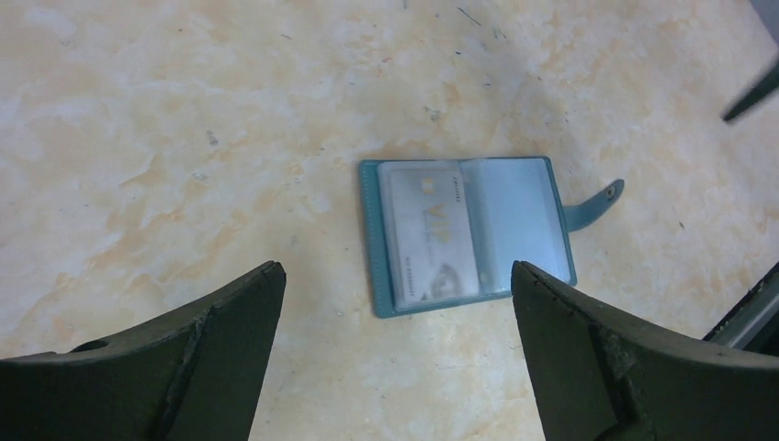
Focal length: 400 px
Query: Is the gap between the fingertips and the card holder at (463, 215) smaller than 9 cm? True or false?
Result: false
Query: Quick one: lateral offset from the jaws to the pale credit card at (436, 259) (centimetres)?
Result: right by 2.7 cm
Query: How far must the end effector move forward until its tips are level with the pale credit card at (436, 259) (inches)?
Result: 2.7 in
